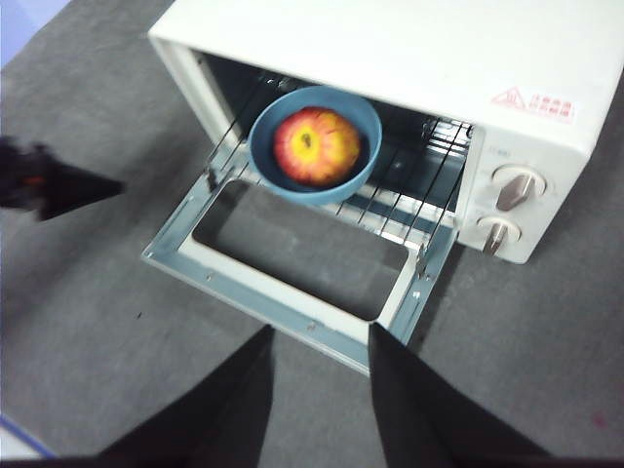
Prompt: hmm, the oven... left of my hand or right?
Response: Going by the photo, right.

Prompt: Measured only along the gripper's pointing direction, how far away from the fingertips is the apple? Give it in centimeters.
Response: 26.5cm forward.

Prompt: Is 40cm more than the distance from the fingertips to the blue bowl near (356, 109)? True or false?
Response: True.

